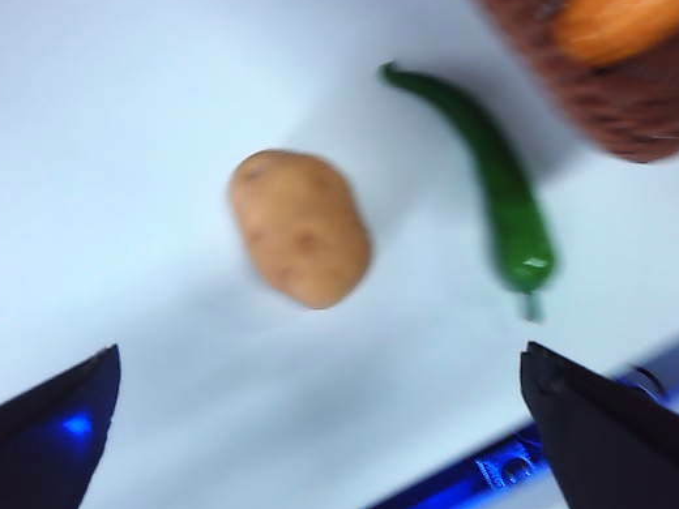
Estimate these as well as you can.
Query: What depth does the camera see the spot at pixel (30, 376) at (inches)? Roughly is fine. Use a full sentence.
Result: Relative to the camera, the spot at pixel (30, 376) sits at a depth of 13in.
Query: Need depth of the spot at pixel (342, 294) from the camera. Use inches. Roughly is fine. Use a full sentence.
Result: From the viewpoint of this photo, the spot at pixel (342, 294) is 11in away.
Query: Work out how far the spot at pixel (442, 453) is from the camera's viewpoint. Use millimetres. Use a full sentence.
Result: The range from the camera to the spot at pixel (442, 453) is 314mm.
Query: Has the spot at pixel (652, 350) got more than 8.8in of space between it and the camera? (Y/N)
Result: Y
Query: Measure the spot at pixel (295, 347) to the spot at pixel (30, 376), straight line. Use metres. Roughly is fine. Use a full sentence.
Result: A straight line from the spot at pixel (295, 347) to the spot at pixel (30, 376) would be 0.15m long.
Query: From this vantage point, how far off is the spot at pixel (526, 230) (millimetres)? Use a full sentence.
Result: From the lens, the spot at pixel (526, 230) is about 311mm away.
